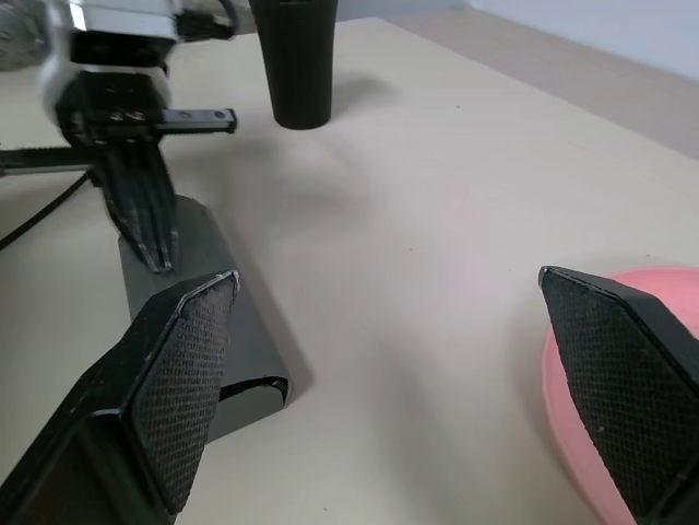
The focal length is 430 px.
For pixel <135, 441> versus pixel <172, 294>, the deeper object is pixel <172, 294>.
Pixel <630, 383> lies at roughly 2.7 in from the camera.
From where the picture was taken, pixel <464, 359> is about 9.0 in away.
In camera coordinates, pixel <611, 471> has a depth of 2.9 in.
Seen from the camera, of pixel <622, 415> and pixel <549, 463> the further one is pixel <549, 463>.
